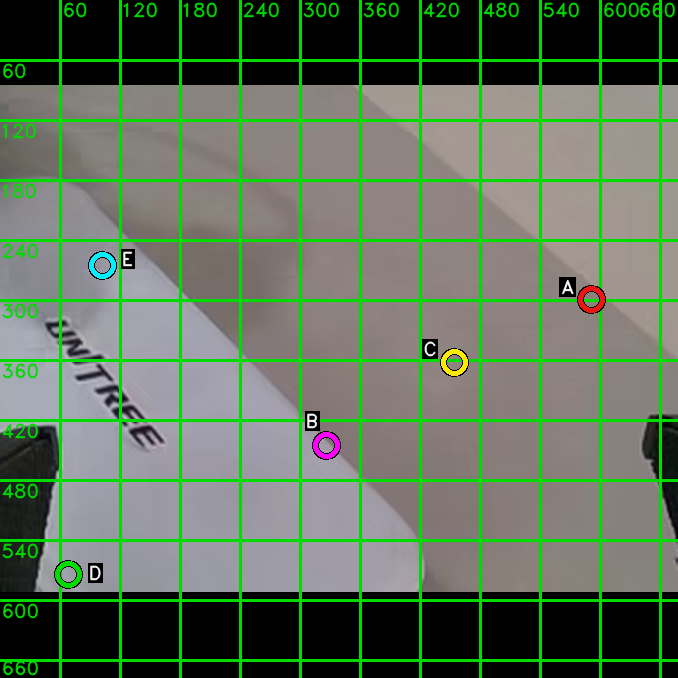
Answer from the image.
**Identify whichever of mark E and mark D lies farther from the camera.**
mark E

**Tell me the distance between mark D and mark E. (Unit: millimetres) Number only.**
119

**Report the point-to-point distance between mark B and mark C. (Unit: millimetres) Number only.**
77

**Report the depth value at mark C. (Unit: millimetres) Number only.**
311

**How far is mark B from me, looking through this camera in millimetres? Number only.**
252

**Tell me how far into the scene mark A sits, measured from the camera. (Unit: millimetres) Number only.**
365

